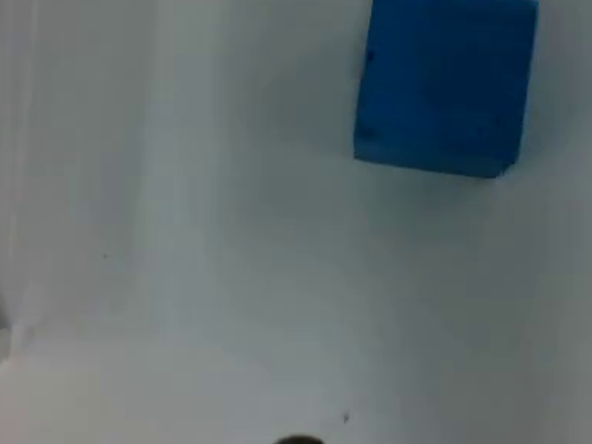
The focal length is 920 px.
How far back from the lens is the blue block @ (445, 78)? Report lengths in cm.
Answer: 27.3 cm
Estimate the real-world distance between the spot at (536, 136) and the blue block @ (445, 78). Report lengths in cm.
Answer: 6.3 cm
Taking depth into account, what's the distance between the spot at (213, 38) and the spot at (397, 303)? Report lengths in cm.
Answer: 11.4 cm
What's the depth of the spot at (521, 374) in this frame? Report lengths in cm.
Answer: 31.2 cm
